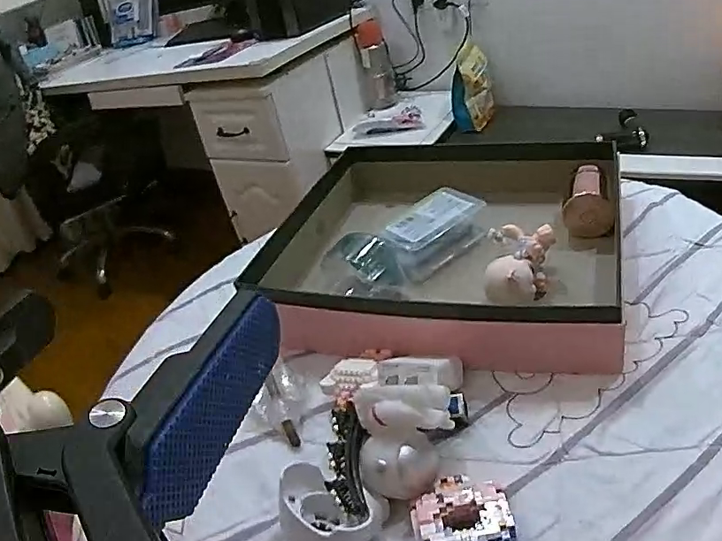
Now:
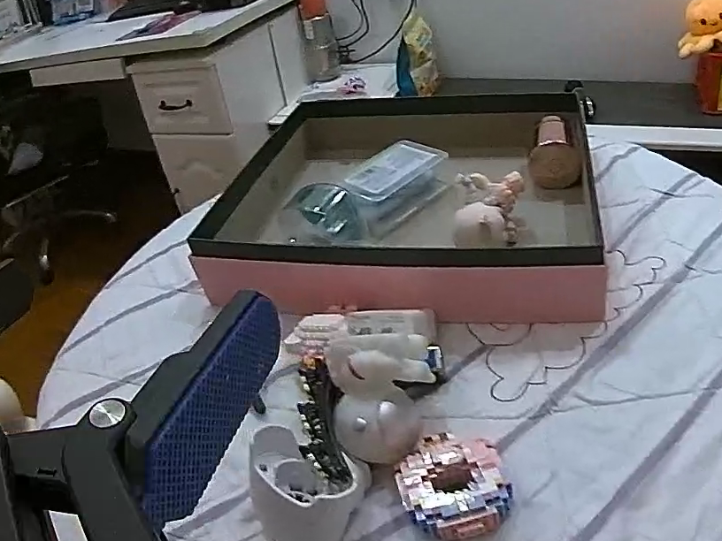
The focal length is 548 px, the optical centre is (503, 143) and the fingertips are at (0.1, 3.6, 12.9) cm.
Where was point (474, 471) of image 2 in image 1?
[481, 512]
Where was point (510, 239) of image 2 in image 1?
[539, 291]
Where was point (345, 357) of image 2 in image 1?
[371, 405]
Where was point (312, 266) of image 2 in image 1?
[350, 314]
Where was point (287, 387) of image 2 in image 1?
[320, 424]
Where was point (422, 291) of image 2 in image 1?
[451, 340]
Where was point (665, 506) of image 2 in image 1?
out of view
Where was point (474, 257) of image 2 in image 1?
[501, 313]
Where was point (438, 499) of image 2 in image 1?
[446, 535]
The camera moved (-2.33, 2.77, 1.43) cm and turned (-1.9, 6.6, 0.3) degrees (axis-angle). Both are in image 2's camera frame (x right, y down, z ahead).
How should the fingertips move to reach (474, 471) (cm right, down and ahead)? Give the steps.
Match in image 1: (481, 512)
Lens distortion: large, but it mostly cancels out here
Corrected for the turn = (481, 512) rotated by (1.9, -6.6, -0.3) degrees = (420, 490)
Disparity in x = 420 - 474 = -54 px
Pixels from centre = 420 - 503 = -83 px
Depth = (focal length * move right - pixels from centre * move ahead) / disparity = (548 * (-2.33) - (-83) * 1.43) / (-54) = (-1276.84 - (-118.69)) / (-54) = -1158.15 / (-54) = 21.4 cm
Right of the camera: about -1.3 cm
Down from the camera: about 14.8 cm
Offset = (right, down, depth) - fingertips = (-1.3, 14.8, 21.4) - (0.1, 3.6, 12.9) = (-1.4, 11.2, 8.5) cm
Is that point where the fingertips would close? no
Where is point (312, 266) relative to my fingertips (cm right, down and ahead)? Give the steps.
Match in image 1: (350, 314)
Lens distortion: too large to triangulate
Depth by eye: about 32.3 cm
Right of the camera: about -12.0 cm
Down from the camera: about 7.8 cm
Offset = (right, down, depth) - fingertips = (-12.0, 7.8, 32.3) - (0.1, 3.6, 12.9) = (-12.1, 4.2, 19.4) cm
Is that point where the fingertips would close? no
